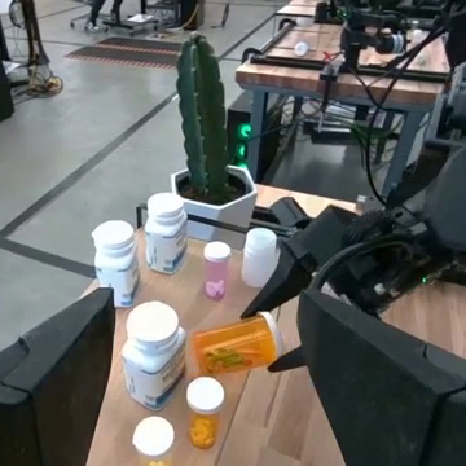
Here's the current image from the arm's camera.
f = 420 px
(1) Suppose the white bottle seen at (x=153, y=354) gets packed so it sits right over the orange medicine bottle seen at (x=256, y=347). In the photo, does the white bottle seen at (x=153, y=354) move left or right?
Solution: right
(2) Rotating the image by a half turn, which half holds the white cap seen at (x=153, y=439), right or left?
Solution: right
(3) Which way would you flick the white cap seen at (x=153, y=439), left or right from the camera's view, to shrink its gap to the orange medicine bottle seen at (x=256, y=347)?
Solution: right
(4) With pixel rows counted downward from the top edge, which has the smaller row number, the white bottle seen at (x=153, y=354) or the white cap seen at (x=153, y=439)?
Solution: the white bottle
